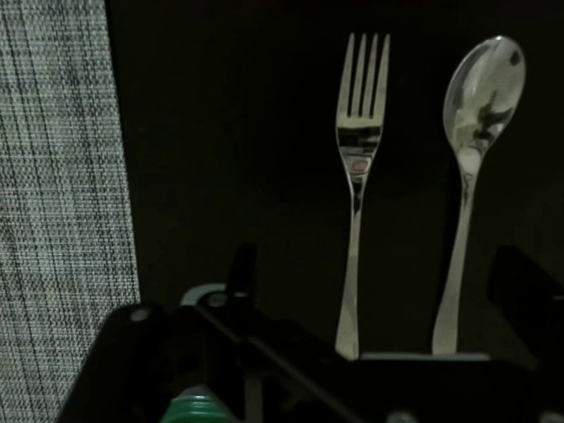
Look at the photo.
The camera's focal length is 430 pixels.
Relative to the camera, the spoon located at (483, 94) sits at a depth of 0.188 m.
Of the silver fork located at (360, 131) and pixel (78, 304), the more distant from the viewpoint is pixel (78, 304).
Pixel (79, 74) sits 0.206 m from the camera.
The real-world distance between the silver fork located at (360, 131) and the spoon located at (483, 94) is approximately 0.056 m.
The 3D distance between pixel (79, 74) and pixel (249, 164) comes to 0.090 m.
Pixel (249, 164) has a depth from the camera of 0.215 m.
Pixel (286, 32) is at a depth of 0.195 m.
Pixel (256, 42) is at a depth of 0.197 m.
